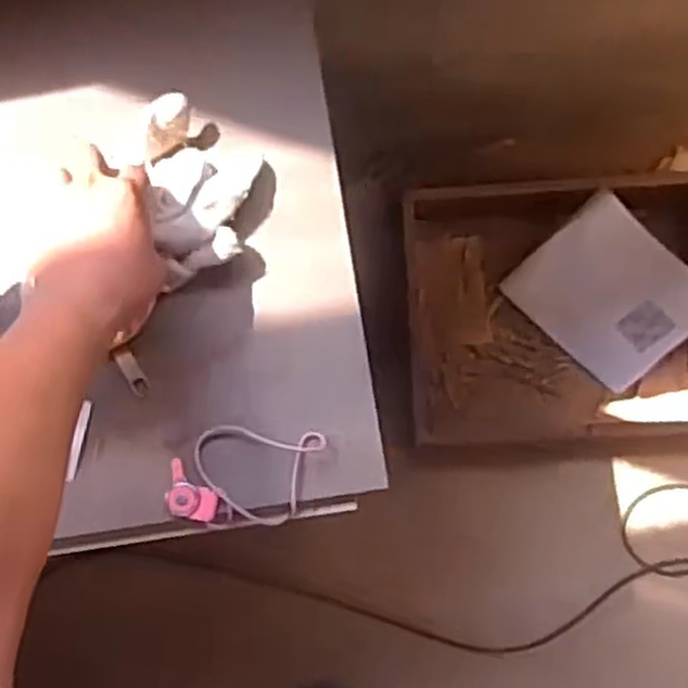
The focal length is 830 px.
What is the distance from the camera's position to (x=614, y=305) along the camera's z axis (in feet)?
4.569

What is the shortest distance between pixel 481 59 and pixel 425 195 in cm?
19.8

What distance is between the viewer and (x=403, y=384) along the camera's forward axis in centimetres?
134.1

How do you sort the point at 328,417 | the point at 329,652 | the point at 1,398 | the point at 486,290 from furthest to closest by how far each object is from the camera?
the point at 486,290 → the point at 329,652 → the point at 328,417 → the point at 1,398

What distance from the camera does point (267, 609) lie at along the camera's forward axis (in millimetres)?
1244

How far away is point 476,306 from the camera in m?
1.422

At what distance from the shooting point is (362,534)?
128.2 cm

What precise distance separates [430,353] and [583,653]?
54.3 centimetres

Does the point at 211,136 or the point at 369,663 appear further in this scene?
the point at 369,663

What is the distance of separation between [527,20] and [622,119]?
0.232 meters

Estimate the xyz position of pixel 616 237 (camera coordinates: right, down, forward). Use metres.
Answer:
(0.399, -0.148, 1.358)

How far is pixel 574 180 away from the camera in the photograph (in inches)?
55.97

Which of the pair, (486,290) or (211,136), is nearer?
(211,136)

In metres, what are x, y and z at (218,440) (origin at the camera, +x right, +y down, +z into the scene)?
(-0.092, 0.071, 0.598)

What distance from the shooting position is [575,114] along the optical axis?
136.6 centimetres

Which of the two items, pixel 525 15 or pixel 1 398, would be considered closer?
pixel 1 398

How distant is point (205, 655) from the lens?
47.38 inches

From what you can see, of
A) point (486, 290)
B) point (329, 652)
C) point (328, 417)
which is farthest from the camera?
point (486, 290)

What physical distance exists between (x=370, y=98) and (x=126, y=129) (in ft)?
2.151

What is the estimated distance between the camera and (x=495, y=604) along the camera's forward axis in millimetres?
1317

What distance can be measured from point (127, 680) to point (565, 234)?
3.125ft

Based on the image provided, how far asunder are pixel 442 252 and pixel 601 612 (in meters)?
0.635

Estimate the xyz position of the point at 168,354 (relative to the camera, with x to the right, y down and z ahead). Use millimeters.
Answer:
(-131, 9, 611)
